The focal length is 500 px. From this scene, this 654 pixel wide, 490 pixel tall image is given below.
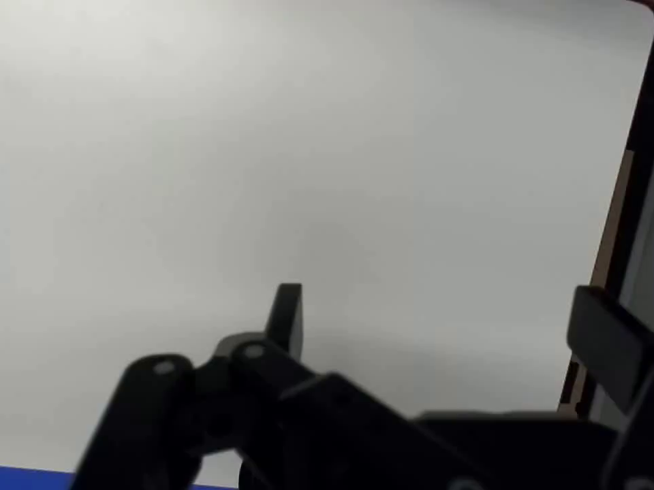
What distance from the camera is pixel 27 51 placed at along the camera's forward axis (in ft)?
1.266

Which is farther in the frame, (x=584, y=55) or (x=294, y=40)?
(x=584, y=55)

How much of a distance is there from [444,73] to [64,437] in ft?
1.472

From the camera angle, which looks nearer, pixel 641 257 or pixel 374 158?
pixel 374 158

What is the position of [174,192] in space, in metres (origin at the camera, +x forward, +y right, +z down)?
(0.413, -0.124, -0.043)

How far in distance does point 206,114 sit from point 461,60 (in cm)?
21.8

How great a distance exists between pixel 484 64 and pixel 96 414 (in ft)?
1.469

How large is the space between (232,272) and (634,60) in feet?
1.313

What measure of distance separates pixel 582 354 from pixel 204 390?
4.37 inches

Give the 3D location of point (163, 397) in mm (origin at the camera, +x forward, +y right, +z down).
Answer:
(99, -32, 30)

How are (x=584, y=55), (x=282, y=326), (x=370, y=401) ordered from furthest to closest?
(x=584, y=55) → (x=282, y=326) → (x=370, y=401)

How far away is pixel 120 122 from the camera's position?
1.313ft

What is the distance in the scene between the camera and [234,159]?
414 mm

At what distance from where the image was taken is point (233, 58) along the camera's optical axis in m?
0.402

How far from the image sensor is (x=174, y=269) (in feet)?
1.383

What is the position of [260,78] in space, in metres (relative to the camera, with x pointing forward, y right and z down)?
(0.407, -0.054, -0.135)

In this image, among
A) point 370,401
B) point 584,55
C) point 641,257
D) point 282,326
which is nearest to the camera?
point 370,401

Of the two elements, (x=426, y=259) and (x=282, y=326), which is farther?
(x=426, y=259)

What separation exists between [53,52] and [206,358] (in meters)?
0.271

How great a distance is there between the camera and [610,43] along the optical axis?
0.433 meters

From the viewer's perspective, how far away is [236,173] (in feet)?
1.363

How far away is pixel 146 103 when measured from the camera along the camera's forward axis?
1.313ft

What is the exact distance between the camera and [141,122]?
1.318ft
